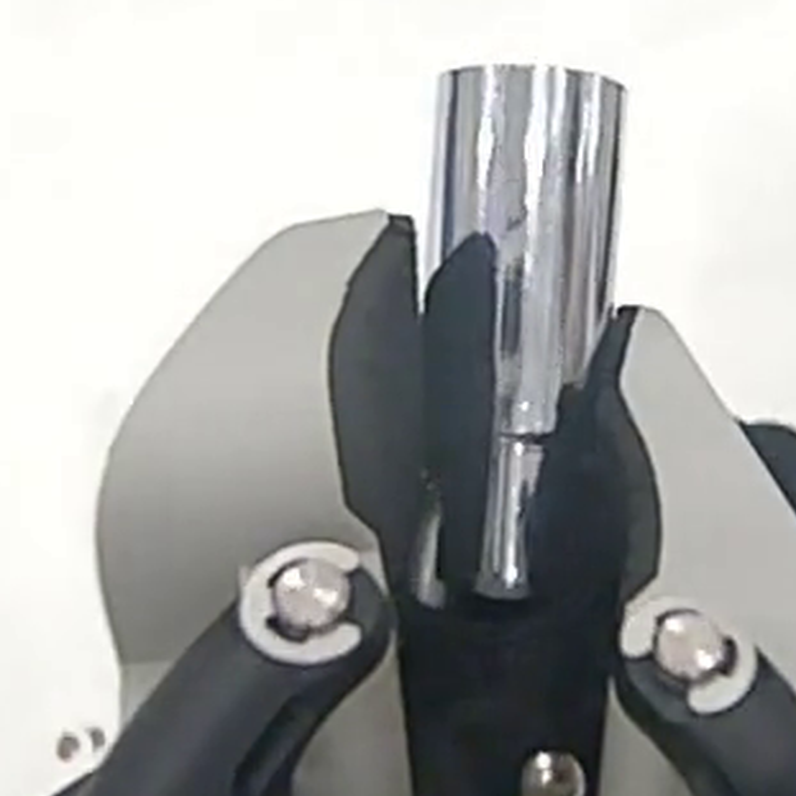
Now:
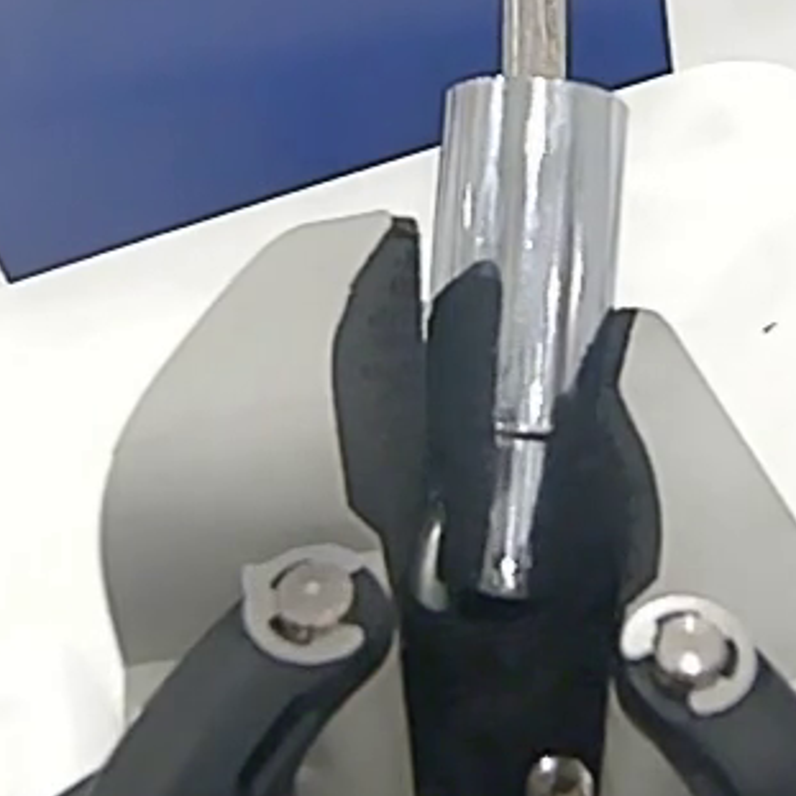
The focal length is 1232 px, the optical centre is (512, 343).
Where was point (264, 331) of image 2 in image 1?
moved
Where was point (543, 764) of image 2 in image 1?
moved
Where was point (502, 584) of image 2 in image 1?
moved
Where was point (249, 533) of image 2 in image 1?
moved
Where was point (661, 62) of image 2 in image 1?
out of view
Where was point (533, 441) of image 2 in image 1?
moved
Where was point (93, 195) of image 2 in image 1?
out of view
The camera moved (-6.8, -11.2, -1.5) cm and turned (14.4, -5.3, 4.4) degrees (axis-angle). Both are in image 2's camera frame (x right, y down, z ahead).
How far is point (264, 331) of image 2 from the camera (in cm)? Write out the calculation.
In image 1: it moved, so can't triangulate
Estimated depth ≈ 10.9 cm
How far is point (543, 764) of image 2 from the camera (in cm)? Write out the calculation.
In image 1: it moved, so can't triangulate
Estimated depth ≈ 11.0 cm
